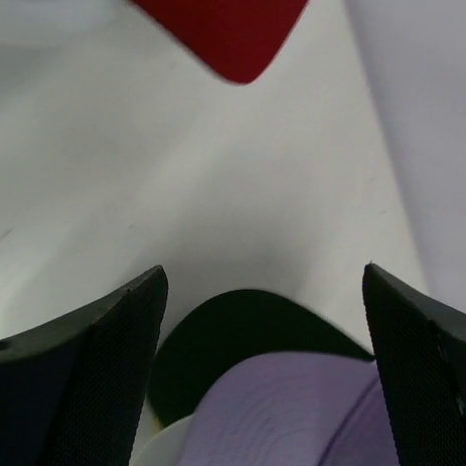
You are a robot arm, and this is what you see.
Camera view: the lavender fabric cap at column 286, row 408 left or right of the gripper? -> right
